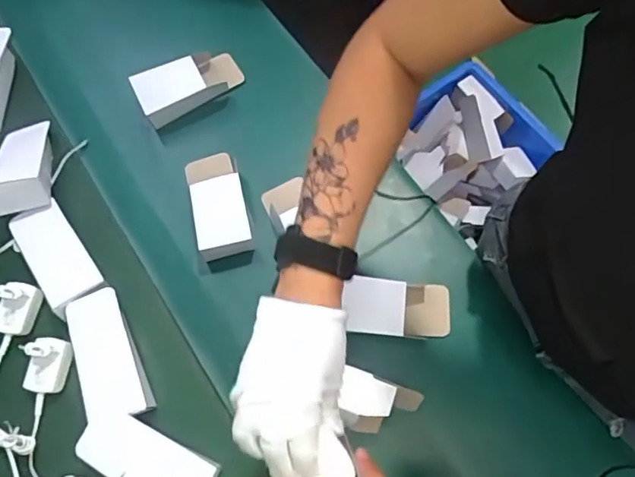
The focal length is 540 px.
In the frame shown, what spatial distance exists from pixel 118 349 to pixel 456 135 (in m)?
0.905

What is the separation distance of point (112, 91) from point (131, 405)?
440 millimetres

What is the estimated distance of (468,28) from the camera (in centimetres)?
33.9

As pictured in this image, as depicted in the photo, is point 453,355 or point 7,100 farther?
point 7,100

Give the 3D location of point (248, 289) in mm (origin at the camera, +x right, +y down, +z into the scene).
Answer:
(-86, 64, 670)

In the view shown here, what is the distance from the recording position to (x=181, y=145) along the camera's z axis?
745 mm

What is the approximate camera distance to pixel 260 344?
0.385m

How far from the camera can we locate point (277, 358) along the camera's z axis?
14.84 inches

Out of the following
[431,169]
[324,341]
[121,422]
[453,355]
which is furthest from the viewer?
[431,169]

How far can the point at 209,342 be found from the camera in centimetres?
65.4

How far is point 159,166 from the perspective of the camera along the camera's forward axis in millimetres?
731

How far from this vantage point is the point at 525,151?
1192mm

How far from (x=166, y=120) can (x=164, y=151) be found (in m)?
0.042

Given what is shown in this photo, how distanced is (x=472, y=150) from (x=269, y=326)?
3.034ft

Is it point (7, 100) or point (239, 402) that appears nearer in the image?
point (239, 402)

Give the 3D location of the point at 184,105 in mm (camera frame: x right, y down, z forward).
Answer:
(-176, -176, 713)

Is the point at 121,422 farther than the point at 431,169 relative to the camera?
No

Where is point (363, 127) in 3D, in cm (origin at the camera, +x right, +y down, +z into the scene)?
(3.3, -8.0, 38.9)

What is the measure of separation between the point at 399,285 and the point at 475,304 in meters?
0.104

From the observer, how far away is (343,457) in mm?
416

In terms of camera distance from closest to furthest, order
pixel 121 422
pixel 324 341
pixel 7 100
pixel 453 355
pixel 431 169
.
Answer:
pixel 324 341, pixel 121 422, pixel 453 355, pixel 7 100, pixel 431 169

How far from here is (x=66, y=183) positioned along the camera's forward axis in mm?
712

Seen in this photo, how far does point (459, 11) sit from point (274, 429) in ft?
0.985
